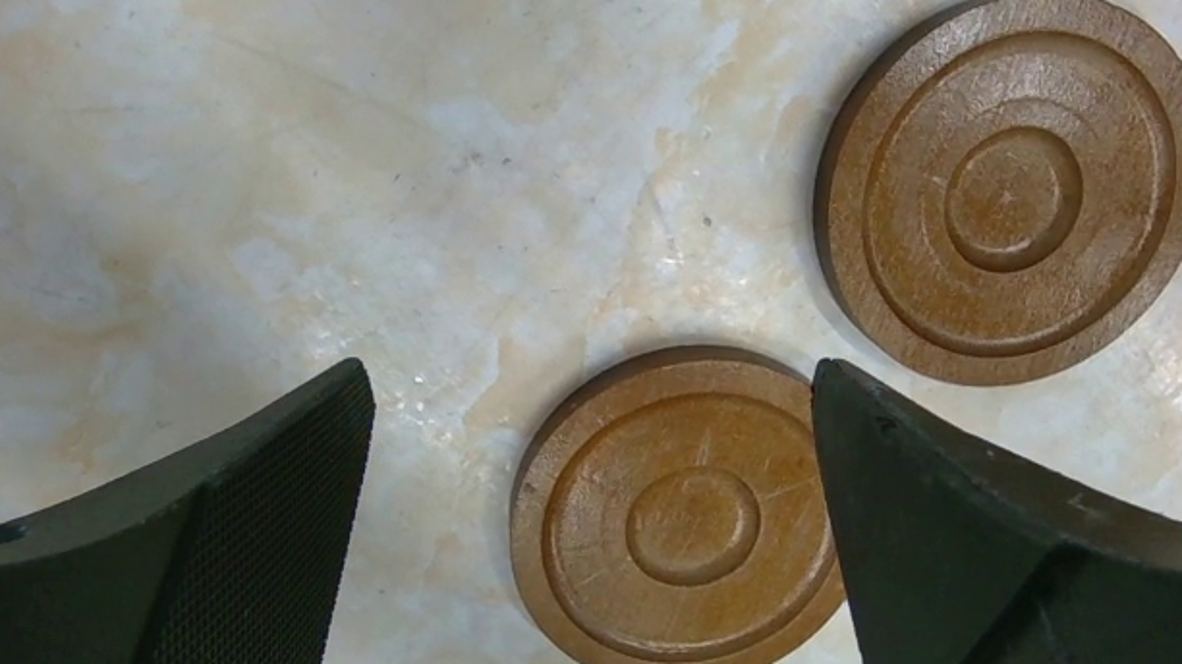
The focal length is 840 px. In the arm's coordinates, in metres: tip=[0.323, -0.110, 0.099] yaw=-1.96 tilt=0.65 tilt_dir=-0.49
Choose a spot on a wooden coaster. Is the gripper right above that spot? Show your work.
Wooden coaster: at (671, 535)
Where the gripper would land: (568, 278)
Gap right in the image ≈ 0.030 m
Gap up in the image ≈ -0.079 m
Image right, in the arm's axes = (cos(yaw), sin(yaw)) = (cos(-1.96), sin(-1.96)) = (-0.379, -0.925)
Image up, in the arm's axes = (-sin(yaw), cos(yaw)) = (0.925, -0.379)
Move = gap right × image right + gap up × image up = 0.030 × (-0.379, -0.925) + (-0.079) × (0.925, -0.379) = (-0.084, 0.002) m
New position = tip + move = (0.323, -0.110) + (-0.084, 0.002) = (0.239, -0.108) m
Distance to move = √((-0.084)² + 0.002²) = 0.084 m
Lined up (within 0.02 m)? 0.084 ≥ 0.02, so no
